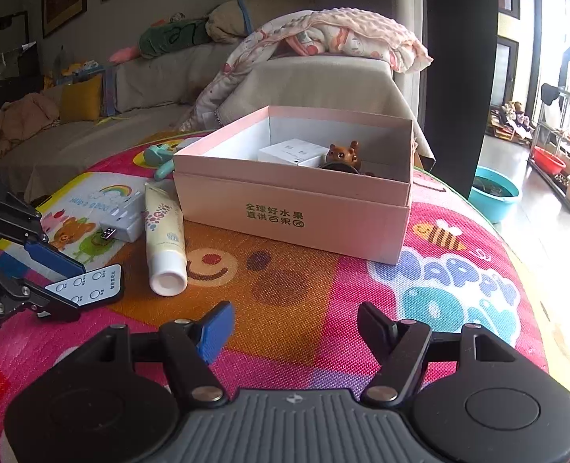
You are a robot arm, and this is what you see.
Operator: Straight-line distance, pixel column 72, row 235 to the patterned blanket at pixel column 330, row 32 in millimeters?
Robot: 511
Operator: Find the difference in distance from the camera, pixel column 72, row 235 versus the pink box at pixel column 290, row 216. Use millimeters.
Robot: 42
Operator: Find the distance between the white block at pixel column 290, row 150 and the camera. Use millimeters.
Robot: 342
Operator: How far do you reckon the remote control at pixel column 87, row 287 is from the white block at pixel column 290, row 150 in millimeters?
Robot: 260
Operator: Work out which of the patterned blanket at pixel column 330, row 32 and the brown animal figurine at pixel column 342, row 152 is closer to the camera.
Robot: brown animal figurine
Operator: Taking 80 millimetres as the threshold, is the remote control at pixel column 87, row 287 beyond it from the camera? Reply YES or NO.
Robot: YES
